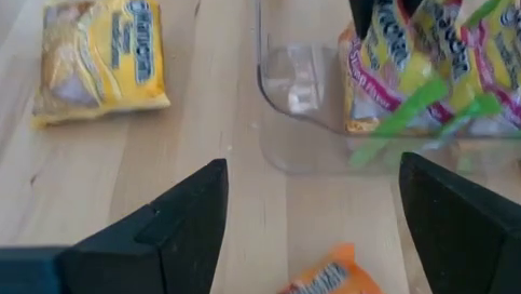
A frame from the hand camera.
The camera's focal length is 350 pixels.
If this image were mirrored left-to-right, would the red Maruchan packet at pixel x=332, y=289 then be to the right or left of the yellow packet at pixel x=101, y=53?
left
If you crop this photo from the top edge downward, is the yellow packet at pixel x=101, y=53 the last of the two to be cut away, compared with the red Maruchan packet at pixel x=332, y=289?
no
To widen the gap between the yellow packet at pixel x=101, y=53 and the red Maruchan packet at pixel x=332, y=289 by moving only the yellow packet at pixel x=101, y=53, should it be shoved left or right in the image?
left
